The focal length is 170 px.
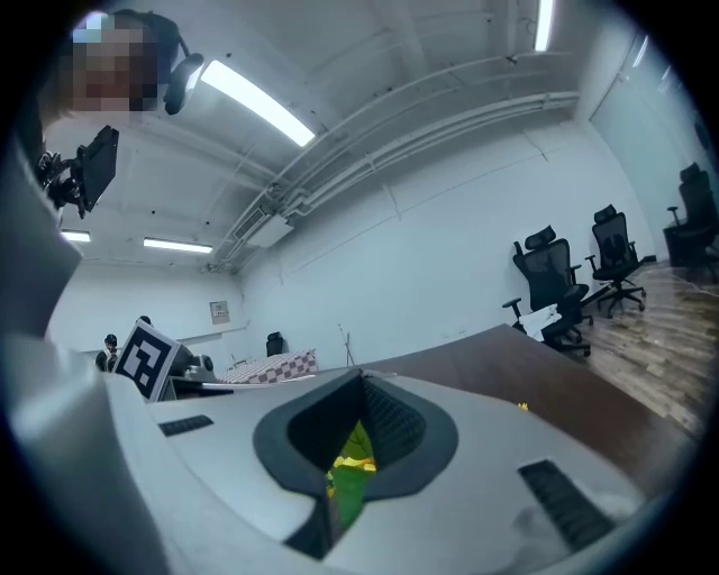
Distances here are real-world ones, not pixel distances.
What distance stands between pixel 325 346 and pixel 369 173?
2777 millimetres

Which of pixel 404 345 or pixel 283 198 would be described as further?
pixel 283 198

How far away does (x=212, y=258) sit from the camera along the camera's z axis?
3.21 m

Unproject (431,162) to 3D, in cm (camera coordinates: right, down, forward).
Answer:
(100.5, -172.6, 200.1)

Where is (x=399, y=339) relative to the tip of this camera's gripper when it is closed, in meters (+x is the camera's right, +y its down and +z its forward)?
(0.534, 0.722, 2.133)

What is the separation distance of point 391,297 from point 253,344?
378.0cm

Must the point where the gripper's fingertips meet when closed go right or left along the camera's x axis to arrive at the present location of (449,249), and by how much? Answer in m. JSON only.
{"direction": "right", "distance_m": 1.114}

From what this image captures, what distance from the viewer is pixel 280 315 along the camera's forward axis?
328.4 cm

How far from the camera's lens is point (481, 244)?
177.8 cm

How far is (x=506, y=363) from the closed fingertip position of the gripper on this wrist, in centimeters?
48.4

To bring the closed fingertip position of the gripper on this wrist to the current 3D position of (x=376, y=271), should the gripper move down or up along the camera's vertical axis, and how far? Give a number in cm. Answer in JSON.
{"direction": "up", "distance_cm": 22.9}

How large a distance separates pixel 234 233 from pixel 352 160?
242.3 centimetres

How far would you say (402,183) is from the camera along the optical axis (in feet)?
7.21

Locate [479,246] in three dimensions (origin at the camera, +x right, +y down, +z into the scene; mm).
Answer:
(1433, -451, 1792)

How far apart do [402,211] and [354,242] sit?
838mm

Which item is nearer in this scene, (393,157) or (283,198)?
(393,157)

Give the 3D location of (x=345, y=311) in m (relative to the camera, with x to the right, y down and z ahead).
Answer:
(-0.245, 0.439, 2.612)

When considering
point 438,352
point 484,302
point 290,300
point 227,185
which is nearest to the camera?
point 438,352

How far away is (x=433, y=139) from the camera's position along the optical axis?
5.400 ft

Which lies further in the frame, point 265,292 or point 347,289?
point 265,292

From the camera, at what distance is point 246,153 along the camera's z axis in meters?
1.75

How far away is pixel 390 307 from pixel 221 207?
129.87 inches

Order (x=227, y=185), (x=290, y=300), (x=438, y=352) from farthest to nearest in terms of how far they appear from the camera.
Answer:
(x=290, y=300), (x=227, y=185), (x=438, y=352)

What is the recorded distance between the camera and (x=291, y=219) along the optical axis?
2.79 m

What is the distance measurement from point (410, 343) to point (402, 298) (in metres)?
0.62

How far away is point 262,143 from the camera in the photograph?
172.8 cm

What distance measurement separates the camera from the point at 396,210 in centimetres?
225.1
